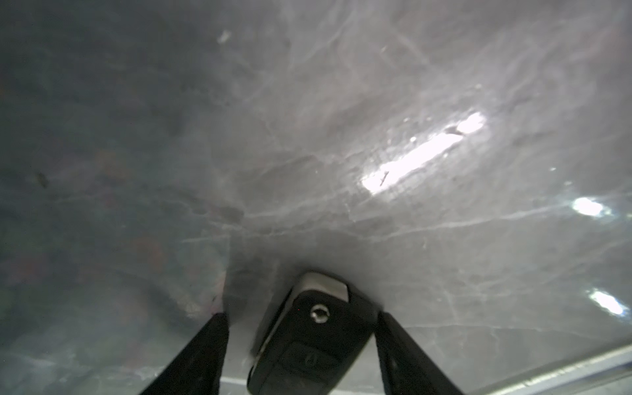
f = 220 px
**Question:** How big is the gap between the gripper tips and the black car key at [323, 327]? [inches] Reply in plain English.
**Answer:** Distance is 0.8 inches.

